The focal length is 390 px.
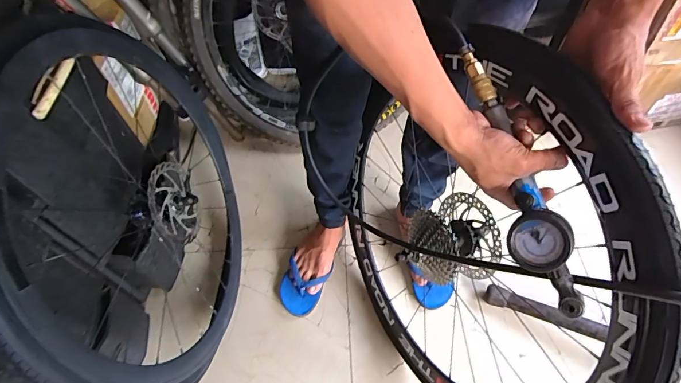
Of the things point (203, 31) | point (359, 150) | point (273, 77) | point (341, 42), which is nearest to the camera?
point (341, 42)

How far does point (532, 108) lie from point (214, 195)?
0.872m

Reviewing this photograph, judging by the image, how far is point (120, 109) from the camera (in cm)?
91.3

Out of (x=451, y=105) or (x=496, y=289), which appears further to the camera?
(x=496, y=289)

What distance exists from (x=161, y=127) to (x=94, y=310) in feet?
1.861

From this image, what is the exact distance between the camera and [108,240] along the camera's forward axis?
806mm

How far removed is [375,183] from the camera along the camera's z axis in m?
1.153

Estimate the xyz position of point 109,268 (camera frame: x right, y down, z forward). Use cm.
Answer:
(-50.1, 16.8, 83.8)

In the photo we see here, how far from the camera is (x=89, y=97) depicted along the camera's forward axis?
2.113 feet

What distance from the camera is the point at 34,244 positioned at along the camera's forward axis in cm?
56.1

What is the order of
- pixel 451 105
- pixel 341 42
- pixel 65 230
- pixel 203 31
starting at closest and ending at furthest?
pixel 341 42 → pixel 451 105 → pixel 65 230 → pixel 203 31

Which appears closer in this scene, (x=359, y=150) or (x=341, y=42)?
(x=341, y=42)

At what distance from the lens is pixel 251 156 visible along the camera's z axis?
1222 millimetres

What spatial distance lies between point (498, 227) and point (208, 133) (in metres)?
0.708

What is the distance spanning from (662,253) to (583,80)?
189 millimetres

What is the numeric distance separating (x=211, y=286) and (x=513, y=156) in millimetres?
816

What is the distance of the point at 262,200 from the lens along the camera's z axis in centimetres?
112.7

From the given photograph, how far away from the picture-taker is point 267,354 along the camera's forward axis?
88.1cm

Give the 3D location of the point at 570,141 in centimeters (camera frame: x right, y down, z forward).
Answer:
(25.2, -5.4, 43.2)

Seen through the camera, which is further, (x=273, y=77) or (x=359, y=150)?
(x=273, y=77)

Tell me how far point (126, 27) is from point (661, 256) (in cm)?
104.6

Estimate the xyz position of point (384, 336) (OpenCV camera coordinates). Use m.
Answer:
(0.102, 0.341, 0.902)

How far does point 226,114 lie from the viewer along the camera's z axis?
1133mm
